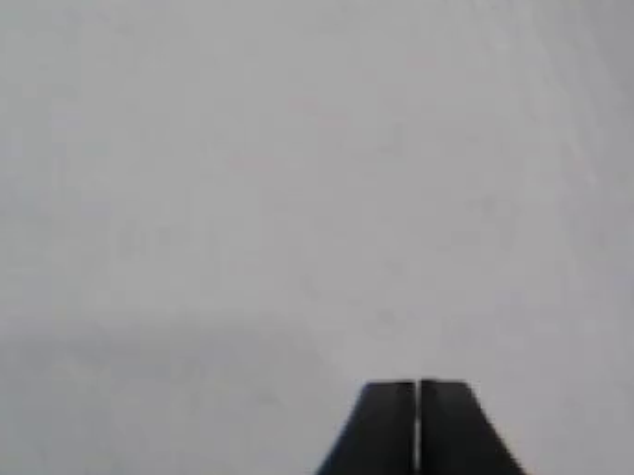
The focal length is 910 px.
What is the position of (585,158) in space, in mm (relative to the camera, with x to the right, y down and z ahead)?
(70, -21, 235)

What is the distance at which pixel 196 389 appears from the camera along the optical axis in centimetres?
19.9

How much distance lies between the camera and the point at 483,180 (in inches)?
8.98

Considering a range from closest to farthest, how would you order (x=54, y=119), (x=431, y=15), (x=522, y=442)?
(x=522, y=442), (x=54, y=119), (x=431, y=15)

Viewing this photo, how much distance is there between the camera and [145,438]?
0.194 metres

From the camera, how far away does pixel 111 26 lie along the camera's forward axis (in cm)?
23.7

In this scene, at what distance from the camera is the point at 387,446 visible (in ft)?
0.317

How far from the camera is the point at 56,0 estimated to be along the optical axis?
23.8 cm

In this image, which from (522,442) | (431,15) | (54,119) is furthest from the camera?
(431,15)

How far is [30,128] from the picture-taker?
222 millimetres

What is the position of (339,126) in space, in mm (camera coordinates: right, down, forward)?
(6, -28, 231)

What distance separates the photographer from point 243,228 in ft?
0.709

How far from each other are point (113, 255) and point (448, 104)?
0.304 ft

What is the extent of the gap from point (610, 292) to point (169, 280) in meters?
0.105

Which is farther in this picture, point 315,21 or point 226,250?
point 315,21

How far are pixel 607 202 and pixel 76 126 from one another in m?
0.132

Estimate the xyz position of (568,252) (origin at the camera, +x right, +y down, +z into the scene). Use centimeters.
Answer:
(6.2, 0.4, 22.2)

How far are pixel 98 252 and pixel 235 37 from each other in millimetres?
68

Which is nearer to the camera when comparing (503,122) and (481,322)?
(481,322)

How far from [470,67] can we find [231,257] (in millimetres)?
85

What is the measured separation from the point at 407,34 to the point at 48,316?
4.61 inches

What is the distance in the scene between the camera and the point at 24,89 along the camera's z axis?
226mm

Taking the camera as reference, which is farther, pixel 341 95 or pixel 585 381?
pixel 341 95
